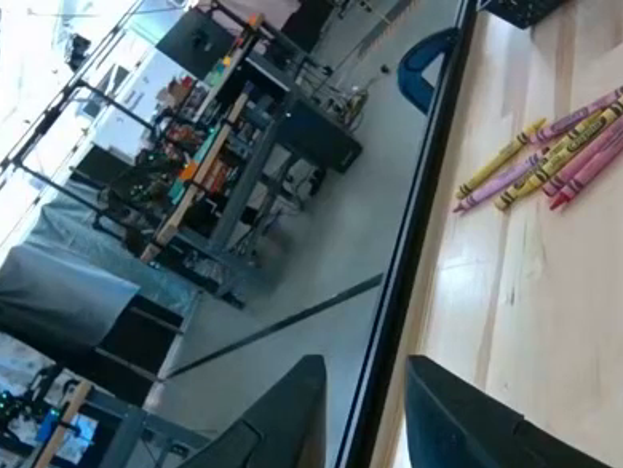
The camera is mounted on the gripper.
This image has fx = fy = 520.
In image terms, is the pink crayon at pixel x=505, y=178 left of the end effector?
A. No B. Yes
A.
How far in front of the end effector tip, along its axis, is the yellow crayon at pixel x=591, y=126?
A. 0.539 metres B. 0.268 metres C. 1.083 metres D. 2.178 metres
B.
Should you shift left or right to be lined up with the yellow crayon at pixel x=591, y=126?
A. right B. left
A.
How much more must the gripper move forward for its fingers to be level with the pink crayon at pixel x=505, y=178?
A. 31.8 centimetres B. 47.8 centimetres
A.
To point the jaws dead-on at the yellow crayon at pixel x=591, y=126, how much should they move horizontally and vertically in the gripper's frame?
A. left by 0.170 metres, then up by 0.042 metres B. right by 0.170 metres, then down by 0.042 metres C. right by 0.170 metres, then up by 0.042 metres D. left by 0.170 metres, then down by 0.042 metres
C.
